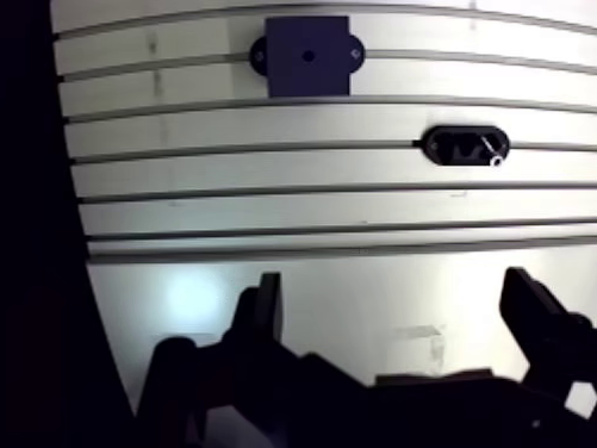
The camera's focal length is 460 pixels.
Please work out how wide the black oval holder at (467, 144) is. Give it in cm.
~4.6 centimeters
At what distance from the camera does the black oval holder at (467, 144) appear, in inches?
~18.9 inches
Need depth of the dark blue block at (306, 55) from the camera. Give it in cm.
~38.8 centimeters
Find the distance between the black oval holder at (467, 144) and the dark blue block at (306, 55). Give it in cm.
~20.8 centimeters
